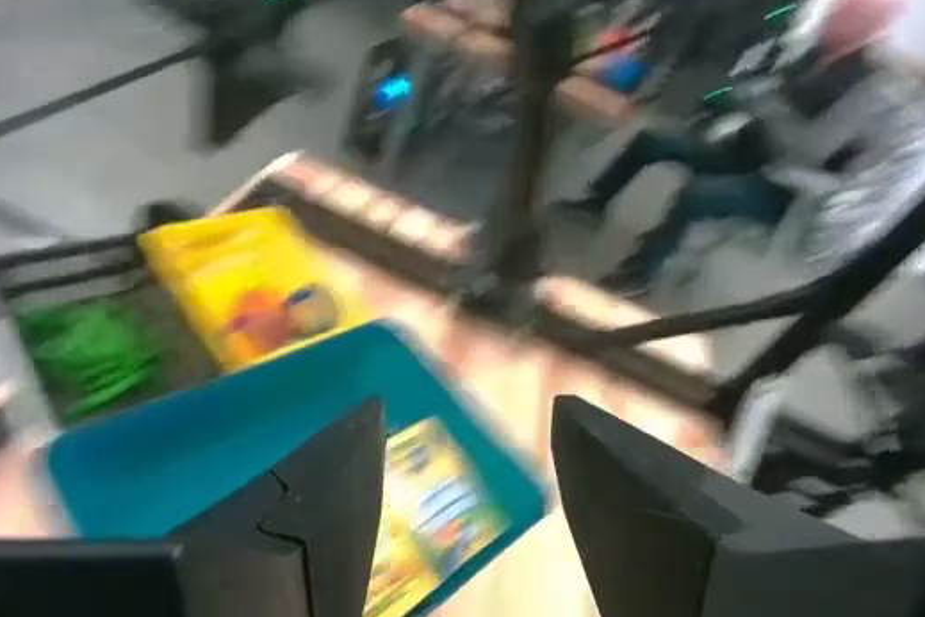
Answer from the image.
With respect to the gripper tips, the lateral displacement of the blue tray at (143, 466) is 184 millimetres left.
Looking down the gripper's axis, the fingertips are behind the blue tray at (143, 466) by 207 millimetres.
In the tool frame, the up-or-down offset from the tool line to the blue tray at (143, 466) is 153 millimetres down.
